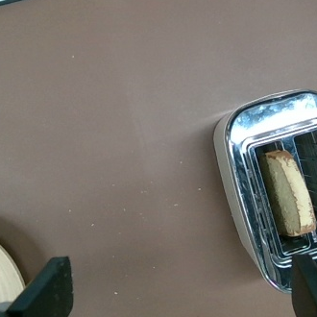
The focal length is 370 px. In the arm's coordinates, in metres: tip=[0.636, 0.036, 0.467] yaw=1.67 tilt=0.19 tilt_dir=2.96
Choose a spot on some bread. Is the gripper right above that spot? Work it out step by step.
Bread: pixel (289, 193)
Going straight down, the gripper lands at: (184, 179)
Error right in the picture ≈ 0.121 m
Error up in the picture ≈ -0.002 m
Picture right, in the arm's axes = (cos(yaw), sin(yaw)) = (cos(1.67), sin(1.67)) = (-0.099, 0.995)
Picture up, in the arm's axes = (-sin(yaw), cos(yaw)) = (-0.995, -0.099)
Move = error right × picture right + error up × picture up = 0.121 × (-0.099, 0.995) + (-0.002) × (-0.995, -0.099) = (-0.010, 0.121) m
New position = tip + move = (0.636, 0.036) + (-0.010, 0.121) = (0.626, 0.157) m
Length of the move = √((-0.010)² + 0.121²) = 0.121 m
Lined up (within 0.02 m)? 0.121 ≥ 0.02, so no
